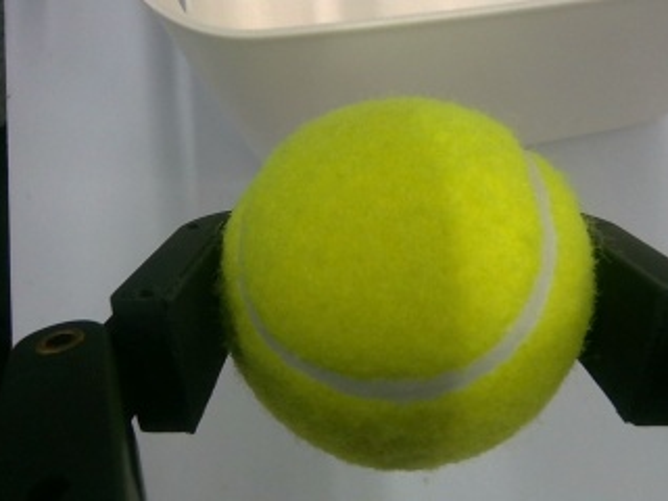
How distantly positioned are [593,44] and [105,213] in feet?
0.80

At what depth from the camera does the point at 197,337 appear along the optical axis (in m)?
0.08

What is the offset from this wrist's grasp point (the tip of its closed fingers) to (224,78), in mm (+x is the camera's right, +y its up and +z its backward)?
(-47, 56, -21)

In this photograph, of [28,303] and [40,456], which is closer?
[40,456]

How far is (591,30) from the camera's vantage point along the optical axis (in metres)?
0.12

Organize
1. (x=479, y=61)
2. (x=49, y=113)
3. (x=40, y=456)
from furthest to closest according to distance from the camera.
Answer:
(x=49, y=113) → (x=479, y=61) → (x=40, y=456)

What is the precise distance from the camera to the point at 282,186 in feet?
0.25

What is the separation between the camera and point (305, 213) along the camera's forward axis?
0.07 meters

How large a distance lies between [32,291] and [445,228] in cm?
26.1

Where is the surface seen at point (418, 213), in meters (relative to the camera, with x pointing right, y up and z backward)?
(0.013, 0.006, -0.069)

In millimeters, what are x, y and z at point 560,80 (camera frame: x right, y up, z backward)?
(81, 61, -158)

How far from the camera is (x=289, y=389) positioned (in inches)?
2.88

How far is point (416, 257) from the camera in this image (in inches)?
2.66

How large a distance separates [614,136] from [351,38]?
0.698 feet

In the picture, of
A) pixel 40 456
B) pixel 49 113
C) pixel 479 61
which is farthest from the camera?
pixel 49 113

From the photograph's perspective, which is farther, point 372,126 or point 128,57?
point 128,57

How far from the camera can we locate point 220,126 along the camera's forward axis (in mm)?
263

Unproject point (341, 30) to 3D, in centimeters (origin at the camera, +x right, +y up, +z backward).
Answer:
(0.2, 5.2, -10.7)

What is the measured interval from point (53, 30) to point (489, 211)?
12.07 inches

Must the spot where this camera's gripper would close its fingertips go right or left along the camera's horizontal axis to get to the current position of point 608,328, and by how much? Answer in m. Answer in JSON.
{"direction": "right", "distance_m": 0.036}

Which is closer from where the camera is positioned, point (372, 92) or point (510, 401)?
point (510, 401)

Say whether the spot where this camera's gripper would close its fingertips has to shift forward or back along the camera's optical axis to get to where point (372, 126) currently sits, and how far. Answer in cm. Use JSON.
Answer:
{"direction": "back", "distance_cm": 3.4}

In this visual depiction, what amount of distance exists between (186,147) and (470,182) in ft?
0.73

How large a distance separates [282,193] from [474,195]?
1.23 inches

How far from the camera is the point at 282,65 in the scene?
4.78 inches

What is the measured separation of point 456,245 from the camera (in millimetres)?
68

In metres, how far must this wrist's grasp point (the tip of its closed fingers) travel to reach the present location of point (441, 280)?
0.04
